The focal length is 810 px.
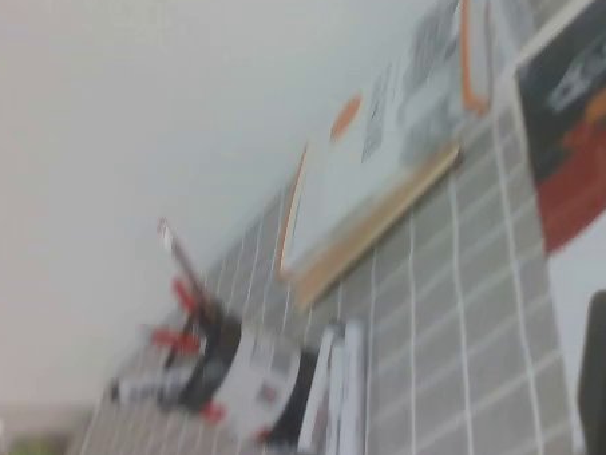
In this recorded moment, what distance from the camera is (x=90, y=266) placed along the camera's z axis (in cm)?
110.2

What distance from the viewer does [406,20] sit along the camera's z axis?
802mm

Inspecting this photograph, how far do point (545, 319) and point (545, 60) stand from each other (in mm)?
172

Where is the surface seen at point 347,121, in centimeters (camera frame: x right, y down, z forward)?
(4.1, -9.9, 74.4)

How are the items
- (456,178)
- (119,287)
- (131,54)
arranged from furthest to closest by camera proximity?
(119,287), (131,54), (456,178)

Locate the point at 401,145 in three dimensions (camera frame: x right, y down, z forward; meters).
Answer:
(0.074, -0.062, 0.600)

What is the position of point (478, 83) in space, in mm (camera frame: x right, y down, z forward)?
(121, -100, 554)

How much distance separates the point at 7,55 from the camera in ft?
2.855

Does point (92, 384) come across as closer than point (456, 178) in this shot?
No

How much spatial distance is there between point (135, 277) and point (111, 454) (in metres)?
0.228

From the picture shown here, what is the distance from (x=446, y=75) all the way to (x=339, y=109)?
8.00 inches

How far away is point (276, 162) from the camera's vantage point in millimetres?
947

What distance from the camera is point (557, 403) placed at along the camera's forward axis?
375mm

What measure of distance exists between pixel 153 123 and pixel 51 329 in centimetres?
43.4

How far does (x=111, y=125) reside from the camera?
924 millimetres

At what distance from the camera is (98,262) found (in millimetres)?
1094

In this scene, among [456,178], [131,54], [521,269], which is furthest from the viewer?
[131,54]

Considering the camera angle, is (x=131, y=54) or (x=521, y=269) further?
(x=131, y=54)

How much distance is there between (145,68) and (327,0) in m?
0.212

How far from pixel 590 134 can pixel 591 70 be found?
5.0 cm

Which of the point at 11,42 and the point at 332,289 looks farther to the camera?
the point at 11,42

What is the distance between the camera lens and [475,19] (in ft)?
2.015

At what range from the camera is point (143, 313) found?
3.814ft
